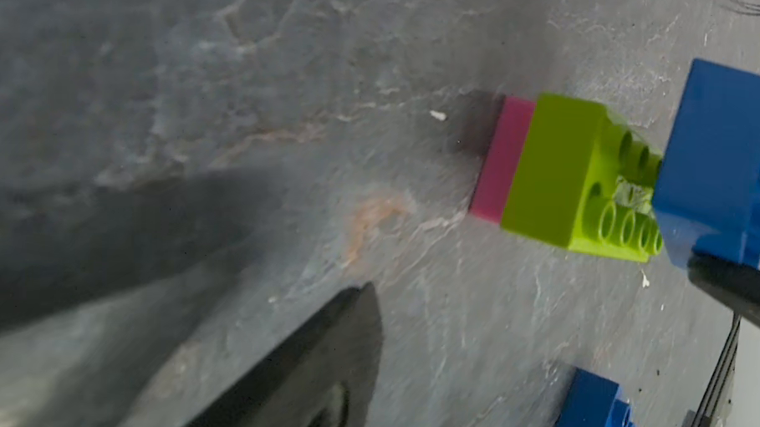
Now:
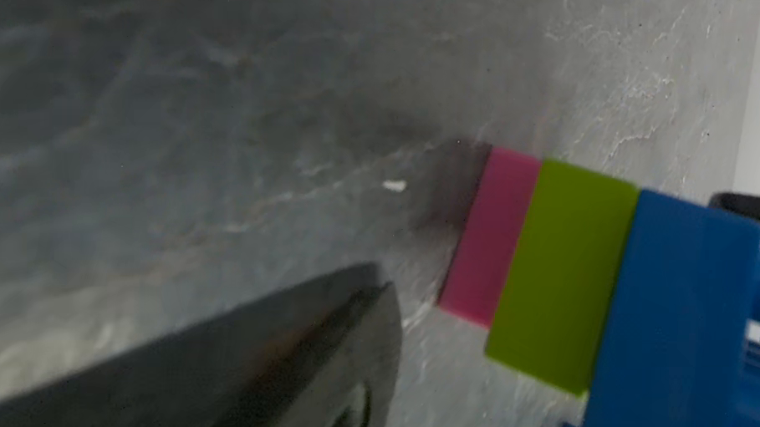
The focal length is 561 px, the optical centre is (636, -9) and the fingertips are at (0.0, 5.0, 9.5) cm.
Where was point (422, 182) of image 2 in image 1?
[457, 117]
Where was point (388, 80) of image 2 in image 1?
[433, 38]
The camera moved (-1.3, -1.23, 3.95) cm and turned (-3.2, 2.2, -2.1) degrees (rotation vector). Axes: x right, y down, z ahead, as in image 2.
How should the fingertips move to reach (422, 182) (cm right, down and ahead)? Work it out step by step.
Same point in image 1: (457, 117)
Lens distortion: small
With the camera's turn undone = (457, 117) rotated by (3.2, -2.2, 2.1) degrees = (431, 79)
Shift in y = 79 - 182 = -103 px
Pixels from centre = 79 - (-9) = 88 px
Depth = (focal length * move down - pixels from centre * move ahead) / shift = (561 * (-1.23) - 88 * 3.95) / (-103) = (-690.03 - 347.6) / (-103) = -1037.63 / (-103) = 10.1 cm
Right of the camera ~ -3.9 cm
Down from the camera ~ 3.2 cm
Offset = (right, down, depth) - fingertips = (-3.9, 3.2, 10.1) - (0.0, 5.0, 9.5) = (-3.9, -1.8, 0.6) cm
Between the fingers? maybe
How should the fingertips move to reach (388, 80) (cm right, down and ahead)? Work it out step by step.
Same point in image 1: (433, 38)
Lens distortion: small
With the camera's turn undone = (433, 38) rotated by (3.2, -2.2, 2.1) degrees = (408, -1)
Shift in y = -1 - 80 = -81 px
Pixels from centre = -1 - (-9) = 8 px
Depth = (focal length * move down - pixels from centre * move ahead) / shift = (561 * (-1.23) - 8 * 3.95) / (-81) = (-690.03 - 31.6) / (-81) = -721.63 / (-81) = 8.9 cm
Right of the camera = (x - centre x) * depth / focal length = (388 - 636) * 8.9 / 561 = -3.9 cm
Down from the camera = (y - centre y) * depth / focal length = (80 - (-9)) * 8.9 / 561 = 1.4 cm
Offset = (right, down, depth) - fingertips = (-3.9, 1.4, 8.9) - (0.0, 5.0, 9.5) = (-3.9, -3.6, -0.6) cm
Between the fingers? no
